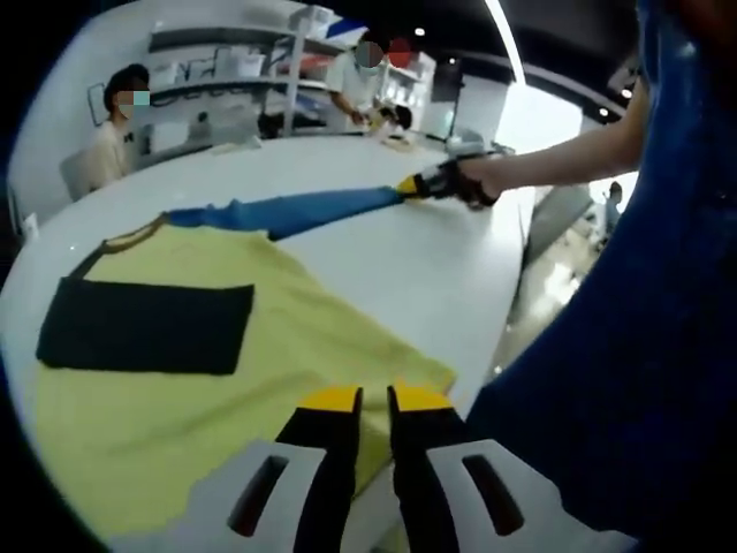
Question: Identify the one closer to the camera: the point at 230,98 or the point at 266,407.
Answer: the point at 266,407

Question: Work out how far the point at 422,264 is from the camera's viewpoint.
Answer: 29 centimetres

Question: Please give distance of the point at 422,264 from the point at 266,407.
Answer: 23 centimetres

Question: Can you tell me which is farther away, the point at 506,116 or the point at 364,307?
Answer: the point at 506,116

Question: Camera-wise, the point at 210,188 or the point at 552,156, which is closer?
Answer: the point at 552,156

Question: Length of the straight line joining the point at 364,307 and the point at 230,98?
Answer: 300 centimetres

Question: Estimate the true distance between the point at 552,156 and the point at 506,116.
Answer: 555 centimetres

